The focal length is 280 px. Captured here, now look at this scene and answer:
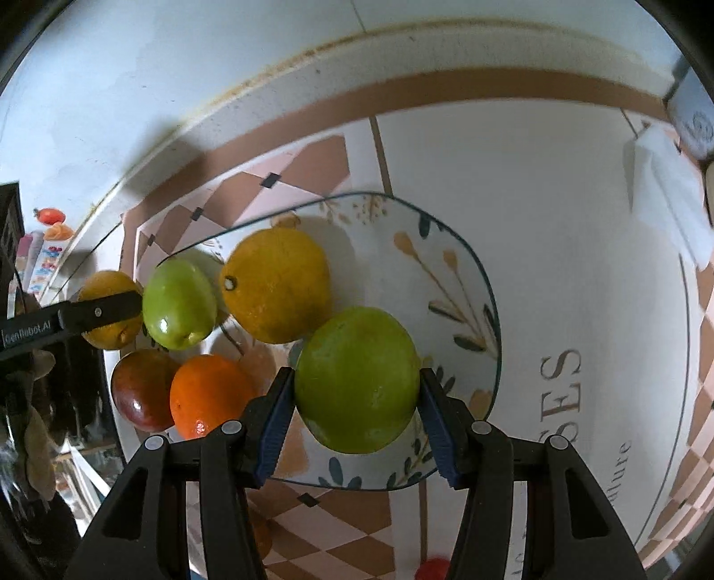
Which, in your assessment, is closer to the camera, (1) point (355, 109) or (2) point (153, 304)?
(2) point (153, 304)

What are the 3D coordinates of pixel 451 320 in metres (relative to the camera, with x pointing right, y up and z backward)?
(0.048, -0.009, -0.129)

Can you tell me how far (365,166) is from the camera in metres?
0.16

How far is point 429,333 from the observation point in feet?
0.45

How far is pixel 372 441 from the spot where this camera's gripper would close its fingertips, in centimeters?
3.9

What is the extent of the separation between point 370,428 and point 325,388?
0.072 ft

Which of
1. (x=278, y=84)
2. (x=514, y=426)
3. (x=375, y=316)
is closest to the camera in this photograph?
(x=375, y=316)

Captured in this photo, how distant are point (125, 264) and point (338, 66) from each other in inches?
12.52

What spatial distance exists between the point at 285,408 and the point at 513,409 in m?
0.12

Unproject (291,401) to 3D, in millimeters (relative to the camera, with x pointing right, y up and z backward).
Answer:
(-25, -39, -103)

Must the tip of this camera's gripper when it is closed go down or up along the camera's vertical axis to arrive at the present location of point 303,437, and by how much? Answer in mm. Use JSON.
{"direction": "down", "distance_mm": 47}

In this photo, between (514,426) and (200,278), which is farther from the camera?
(200,278)

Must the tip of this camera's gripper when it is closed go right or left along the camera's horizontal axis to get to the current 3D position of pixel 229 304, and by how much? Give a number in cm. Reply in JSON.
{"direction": "left", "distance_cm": 5.6}

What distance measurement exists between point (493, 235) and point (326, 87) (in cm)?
16.4

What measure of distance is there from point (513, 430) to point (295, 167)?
0.735 feet

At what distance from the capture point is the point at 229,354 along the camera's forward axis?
179 mm

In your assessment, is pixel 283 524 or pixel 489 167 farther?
pixel 283 524

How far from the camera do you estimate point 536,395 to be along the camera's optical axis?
125 millimetres

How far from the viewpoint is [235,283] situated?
0.351ft

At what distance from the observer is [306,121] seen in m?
0.18

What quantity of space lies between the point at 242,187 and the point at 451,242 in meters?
0.17

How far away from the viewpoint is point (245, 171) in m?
0.20

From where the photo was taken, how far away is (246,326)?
0.394 feet

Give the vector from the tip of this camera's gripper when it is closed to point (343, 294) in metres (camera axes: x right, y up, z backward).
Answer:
(-0.007, 0.041, -0.025)

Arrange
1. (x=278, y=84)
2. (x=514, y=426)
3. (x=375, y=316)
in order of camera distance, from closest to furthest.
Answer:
(x=375, y=316), (x=514, y=426), (x=278, y=84)

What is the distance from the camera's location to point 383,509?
0.15 m

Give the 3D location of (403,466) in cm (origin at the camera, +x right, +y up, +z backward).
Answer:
(2.5, -8.5, -12.4)
